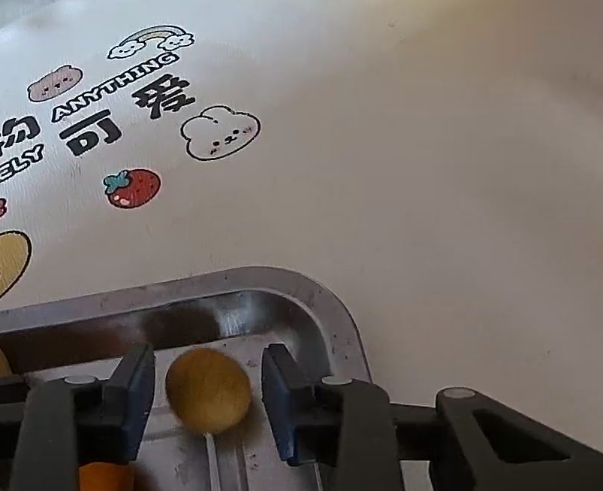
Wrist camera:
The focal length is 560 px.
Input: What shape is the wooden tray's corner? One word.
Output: Rounded (metal).
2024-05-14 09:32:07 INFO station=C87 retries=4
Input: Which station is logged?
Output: The logged station is C87.
Input: Depth to the metal tray at (321, 322), please.
Output: 17.9 cm.
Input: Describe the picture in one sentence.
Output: A dark gripper is positioned around a round, yellowish-brown object over a metal tray, on a pale surface printed with cartoon pictures and lettering.
Input: Tell me how far into the scene the small fruit at (208, 389) sits, measured from the camera.
Output: 16.9 cm.
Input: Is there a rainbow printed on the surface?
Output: Yes, near the top.
